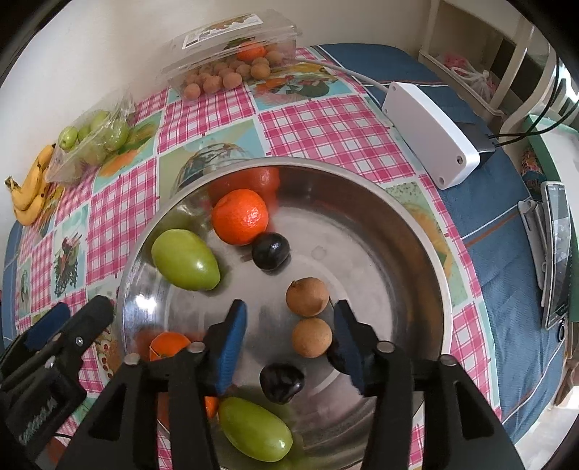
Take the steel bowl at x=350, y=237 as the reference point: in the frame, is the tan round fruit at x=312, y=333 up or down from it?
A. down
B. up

A.

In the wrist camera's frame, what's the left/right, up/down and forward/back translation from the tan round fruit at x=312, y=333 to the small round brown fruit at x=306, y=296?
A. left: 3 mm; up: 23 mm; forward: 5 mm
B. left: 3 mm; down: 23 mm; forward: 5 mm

A.

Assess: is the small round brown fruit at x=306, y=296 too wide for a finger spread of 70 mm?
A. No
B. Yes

A.

